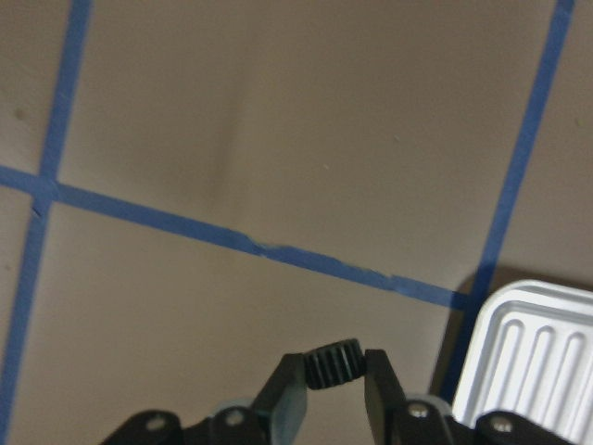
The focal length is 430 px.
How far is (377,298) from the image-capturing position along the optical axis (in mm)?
242

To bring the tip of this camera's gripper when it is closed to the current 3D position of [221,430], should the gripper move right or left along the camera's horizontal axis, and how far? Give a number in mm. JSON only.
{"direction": "left", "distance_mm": 30}

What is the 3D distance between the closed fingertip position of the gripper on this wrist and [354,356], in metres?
0.020

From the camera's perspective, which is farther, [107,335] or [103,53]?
[107,335]

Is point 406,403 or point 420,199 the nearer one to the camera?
point 406,403

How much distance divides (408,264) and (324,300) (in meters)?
0.051

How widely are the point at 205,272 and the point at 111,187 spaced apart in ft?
0.214

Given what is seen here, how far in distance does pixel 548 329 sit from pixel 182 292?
211mm

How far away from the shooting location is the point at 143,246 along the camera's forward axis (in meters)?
0.229

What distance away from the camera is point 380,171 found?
0.232m

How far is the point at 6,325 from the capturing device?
0.753ft

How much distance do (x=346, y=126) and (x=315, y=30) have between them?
0.167 feet

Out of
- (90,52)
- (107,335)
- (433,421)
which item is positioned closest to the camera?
(433,421)

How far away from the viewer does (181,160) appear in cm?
22.4

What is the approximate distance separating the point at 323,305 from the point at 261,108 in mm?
112

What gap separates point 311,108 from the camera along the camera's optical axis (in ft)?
0.738

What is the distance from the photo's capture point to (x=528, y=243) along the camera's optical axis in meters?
0.244

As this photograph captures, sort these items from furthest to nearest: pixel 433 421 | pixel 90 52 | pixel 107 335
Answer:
pixel 107 335
pixel 90 52
pixel 433 421

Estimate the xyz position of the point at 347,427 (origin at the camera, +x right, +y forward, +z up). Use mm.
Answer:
(29, 251, -120)

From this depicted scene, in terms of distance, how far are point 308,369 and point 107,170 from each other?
0.492 ft

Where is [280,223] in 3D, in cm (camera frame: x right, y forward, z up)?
(-1.0, 23.2, -0.1)

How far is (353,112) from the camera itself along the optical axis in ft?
0.744

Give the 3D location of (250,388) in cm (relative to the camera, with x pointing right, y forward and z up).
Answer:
(-2.7, 24.5, -9.4)

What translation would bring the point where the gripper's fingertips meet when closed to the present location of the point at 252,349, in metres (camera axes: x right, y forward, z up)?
(-0.037, 0.081, -0.013)

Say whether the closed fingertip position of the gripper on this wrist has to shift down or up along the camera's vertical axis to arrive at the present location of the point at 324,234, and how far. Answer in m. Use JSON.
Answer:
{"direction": "up", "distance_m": 0.051}

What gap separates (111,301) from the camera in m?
0.232
